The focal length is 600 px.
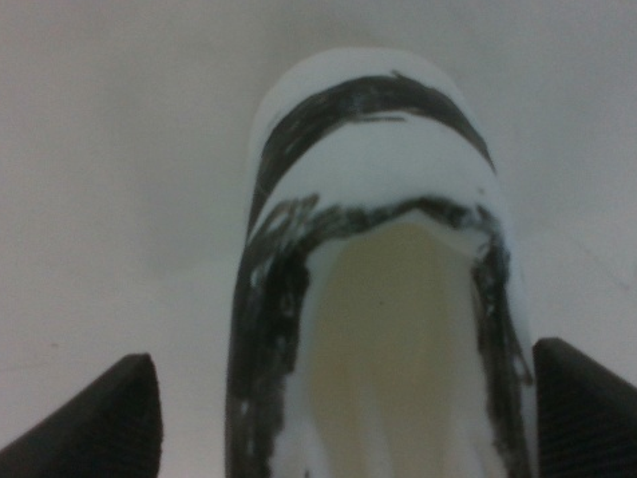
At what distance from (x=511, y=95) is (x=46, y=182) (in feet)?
0.309

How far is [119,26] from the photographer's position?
0.375 ft

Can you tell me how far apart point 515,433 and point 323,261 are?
0.135 ft

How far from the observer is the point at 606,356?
0.453 feet

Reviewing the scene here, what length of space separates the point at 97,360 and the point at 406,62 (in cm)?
9.1

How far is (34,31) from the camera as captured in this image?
114 mm

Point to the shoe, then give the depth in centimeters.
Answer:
(375, 268), 8.7 centimeters

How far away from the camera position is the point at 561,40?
11.7cm

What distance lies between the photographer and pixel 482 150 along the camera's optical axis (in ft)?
0.396

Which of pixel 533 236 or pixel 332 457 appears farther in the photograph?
pixel 533 236

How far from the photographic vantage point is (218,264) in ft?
0.422

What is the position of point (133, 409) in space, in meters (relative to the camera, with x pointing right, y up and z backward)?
(-0.031, -0.029, -0.104)

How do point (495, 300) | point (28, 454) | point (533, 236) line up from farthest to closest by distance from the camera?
point (533, 236), point (495, 300), point (28, 454)

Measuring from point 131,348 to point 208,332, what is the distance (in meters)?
0.017

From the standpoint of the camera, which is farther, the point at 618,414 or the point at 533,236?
the point at 533,236

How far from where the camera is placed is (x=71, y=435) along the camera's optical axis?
86 millimetres

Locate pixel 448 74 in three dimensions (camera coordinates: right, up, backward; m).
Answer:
(0.026, 0.032, -0.118)

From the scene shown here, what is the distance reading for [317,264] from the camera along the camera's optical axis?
85 millimetres
